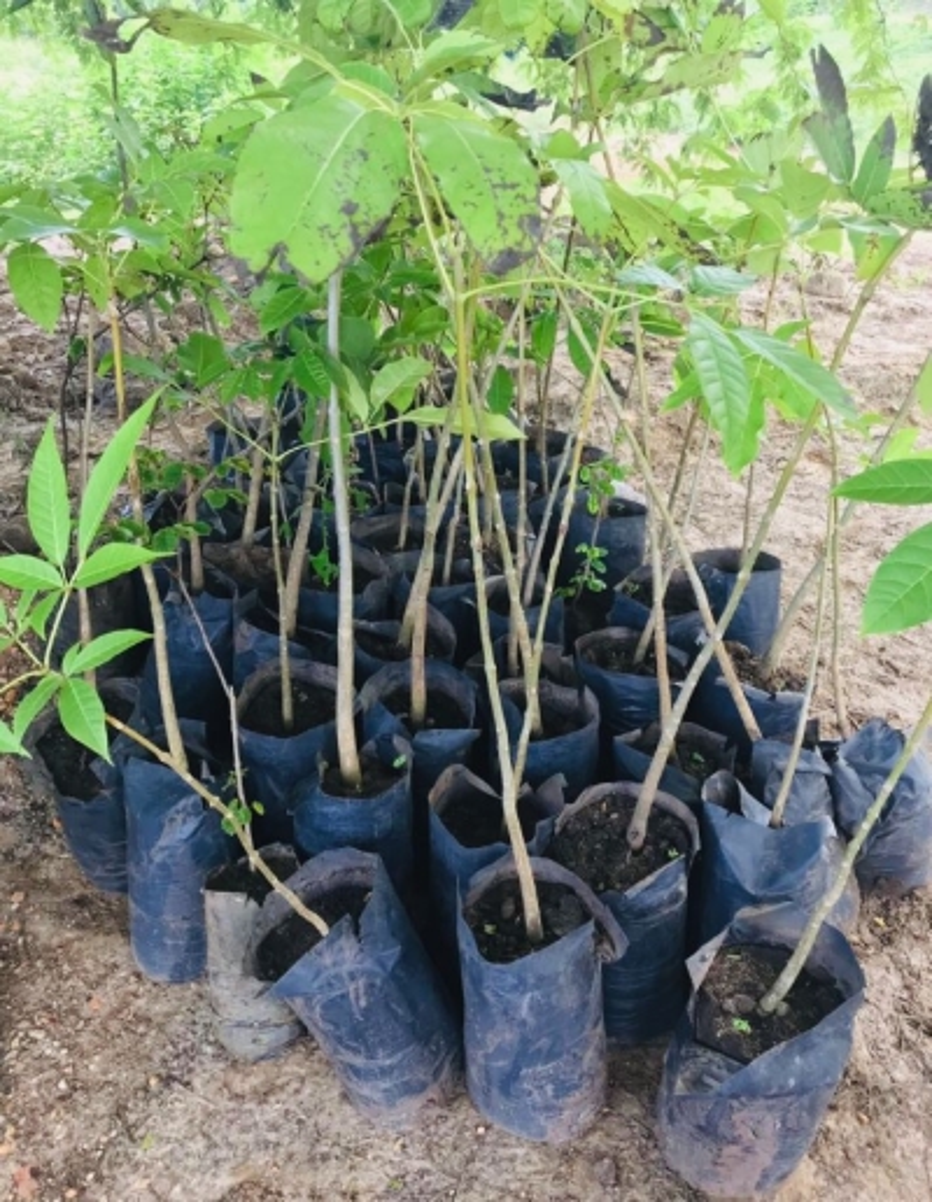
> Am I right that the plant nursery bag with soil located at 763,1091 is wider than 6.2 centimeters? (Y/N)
Y
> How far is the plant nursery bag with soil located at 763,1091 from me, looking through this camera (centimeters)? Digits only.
105.6
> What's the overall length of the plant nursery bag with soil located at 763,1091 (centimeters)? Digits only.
22.4
